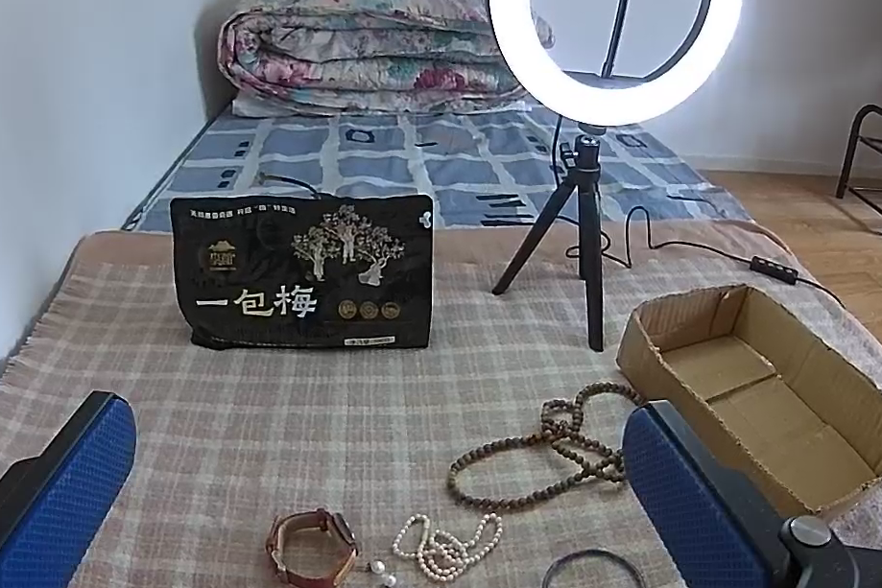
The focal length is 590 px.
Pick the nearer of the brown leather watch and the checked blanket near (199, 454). The brown leather watch
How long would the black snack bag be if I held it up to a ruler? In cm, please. About 23.7 cm
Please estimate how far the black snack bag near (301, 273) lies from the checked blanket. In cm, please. About 18.7 cm
